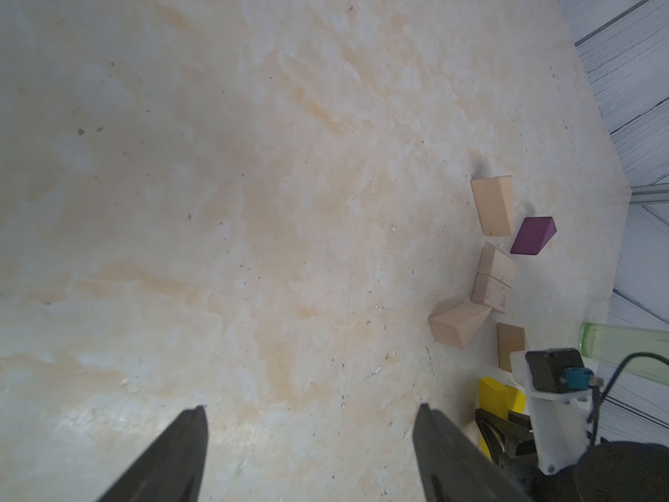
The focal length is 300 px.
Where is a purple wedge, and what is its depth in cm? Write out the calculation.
Pixel: (534, 236)
Opposite edges: (527, 255), (543, 217)
Apparent size = √((543 - 527)² + (255 - 217)²) = 41 px
Physical size ≈ 5.3 cm
Depth = focal length · physical size / apparent size = 300 · 5.3 / 41 = 38.8 cm
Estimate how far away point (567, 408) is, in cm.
26.0
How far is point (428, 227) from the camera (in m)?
0.286
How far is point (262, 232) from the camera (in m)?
0.195
